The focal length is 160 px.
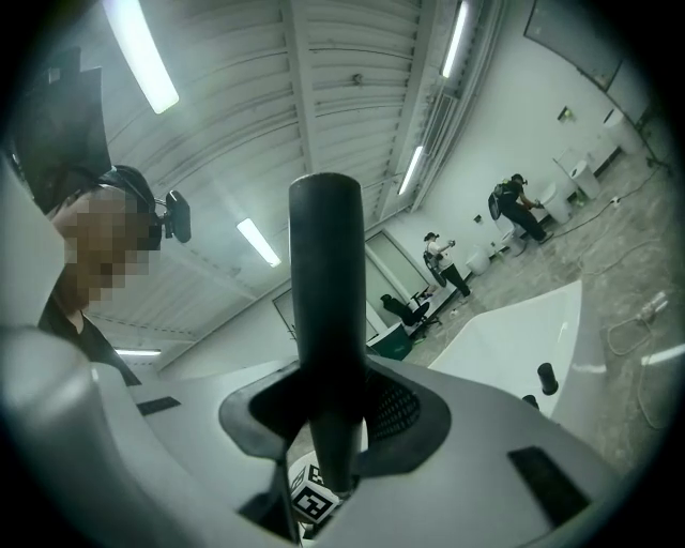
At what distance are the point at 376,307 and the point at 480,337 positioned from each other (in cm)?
259.5

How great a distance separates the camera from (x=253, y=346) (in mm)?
2929

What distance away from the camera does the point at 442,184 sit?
3.088 meters

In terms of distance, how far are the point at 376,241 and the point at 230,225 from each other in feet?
10.298

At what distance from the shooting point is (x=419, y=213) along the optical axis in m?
4.074

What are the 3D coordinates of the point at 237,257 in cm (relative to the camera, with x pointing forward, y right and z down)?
(212.9, -152.5, -27.6)

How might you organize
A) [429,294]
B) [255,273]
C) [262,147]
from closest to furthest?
[262,147] → [255,273] → [429,294]

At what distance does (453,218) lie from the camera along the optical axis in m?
3.384

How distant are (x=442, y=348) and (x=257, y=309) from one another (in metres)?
3.421

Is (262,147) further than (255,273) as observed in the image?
No

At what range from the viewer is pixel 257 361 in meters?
2.826

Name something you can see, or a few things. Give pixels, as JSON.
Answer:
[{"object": "dark round handle", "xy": [324, 300]}]

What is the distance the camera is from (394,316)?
10.695 ft

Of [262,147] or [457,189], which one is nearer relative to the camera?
[262,147]

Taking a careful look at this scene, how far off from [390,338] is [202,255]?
9.870 ft

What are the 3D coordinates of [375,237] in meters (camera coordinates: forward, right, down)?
(3.941, 0.859, -0.981)

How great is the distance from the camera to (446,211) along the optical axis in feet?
11.218

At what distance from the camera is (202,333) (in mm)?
2775
